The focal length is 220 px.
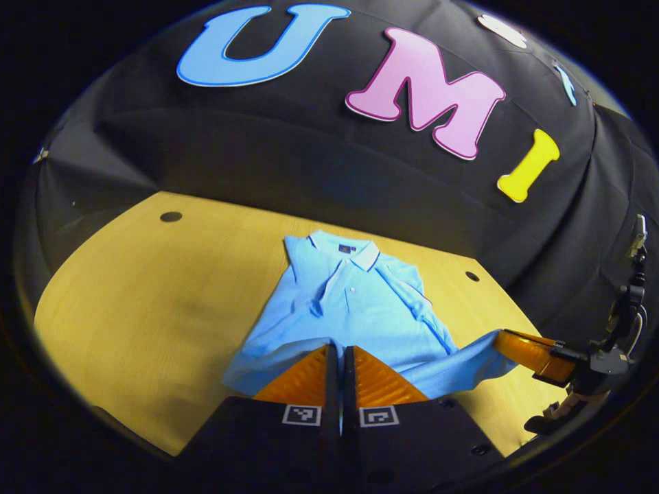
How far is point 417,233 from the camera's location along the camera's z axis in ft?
1.900

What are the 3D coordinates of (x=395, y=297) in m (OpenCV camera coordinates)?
(0.118, 0.103, 0.378)

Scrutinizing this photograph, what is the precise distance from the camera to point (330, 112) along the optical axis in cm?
34.8

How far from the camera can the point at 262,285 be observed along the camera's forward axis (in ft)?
1.080

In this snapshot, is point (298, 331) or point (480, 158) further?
point (480, 158)

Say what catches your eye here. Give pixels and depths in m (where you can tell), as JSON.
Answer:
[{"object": "light blue polo shirt", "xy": [351, 302], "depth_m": 0.343}, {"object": "wooden table", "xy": [145, 309]}]

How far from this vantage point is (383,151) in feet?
1.344

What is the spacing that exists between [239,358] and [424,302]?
31.2cm

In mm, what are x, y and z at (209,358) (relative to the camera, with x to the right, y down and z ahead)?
(-140, 140, 193)

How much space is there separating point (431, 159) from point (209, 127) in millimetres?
486

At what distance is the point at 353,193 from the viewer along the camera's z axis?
0.491 m

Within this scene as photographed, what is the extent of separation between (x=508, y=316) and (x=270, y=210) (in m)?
0.702

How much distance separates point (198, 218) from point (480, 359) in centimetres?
55.9

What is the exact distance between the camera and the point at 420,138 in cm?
38.5

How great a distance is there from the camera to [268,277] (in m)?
0.348

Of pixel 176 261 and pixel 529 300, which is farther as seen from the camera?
pixel 529 300

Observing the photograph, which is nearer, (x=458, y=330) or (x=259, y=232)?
(x=458, y=330)

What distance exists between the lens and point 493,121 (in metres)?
0.328
